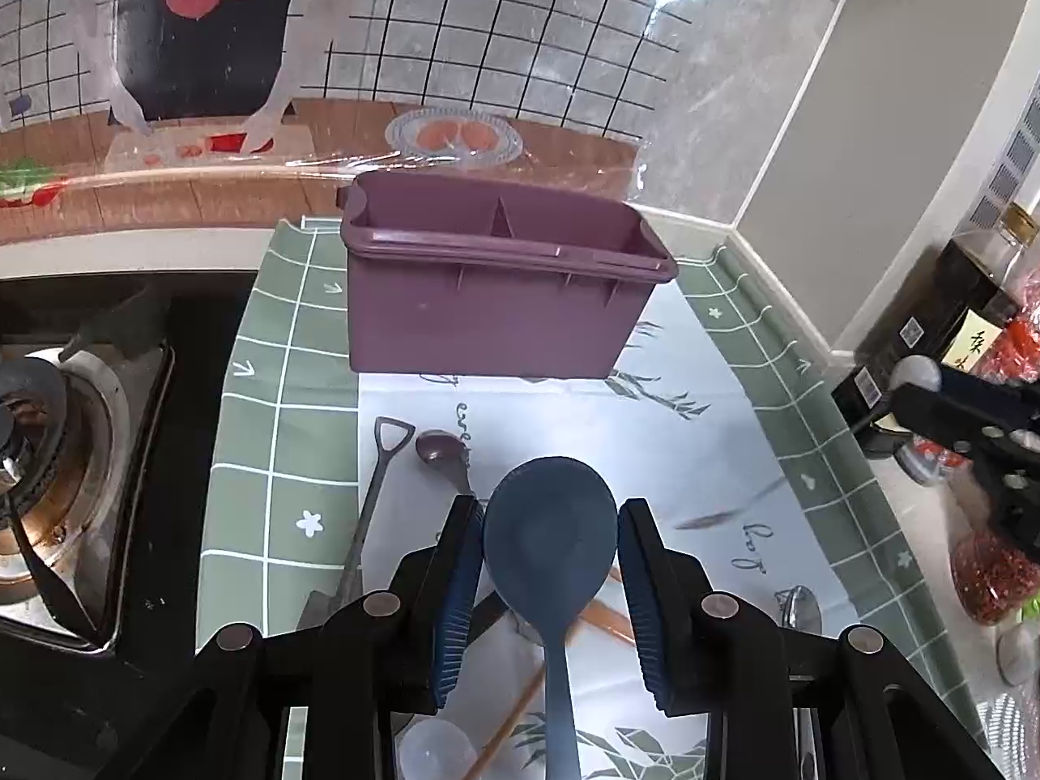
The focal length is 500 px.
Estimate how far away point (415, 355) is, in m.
0.30
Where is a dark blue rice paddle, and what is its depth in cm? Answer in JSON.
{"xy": [551, 544], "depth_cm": 11.8}
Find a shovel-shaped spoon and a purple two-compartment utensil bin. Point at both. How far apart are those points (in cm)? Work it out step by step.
Shovel-shaped spoon: pixel (367, 519), depth ≈ 23.9 cm
Purple two-compartment utensil bin: pixel (497, 292), depth ≈ 27.8 cm
Difference across the image ≈ 13.8 cm
Depth difference = 27.8 - 23.9 = 3.9 cm
Distance = √(difference across the image² + depth difference²) = √(13.8² + 3.9²) = 14.3 cm
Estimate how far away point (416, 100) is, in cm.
34.8
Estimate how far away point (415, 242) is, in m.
0.24
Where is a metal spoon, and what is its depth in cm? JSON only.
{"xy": [802, 609], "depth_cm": 25.1}
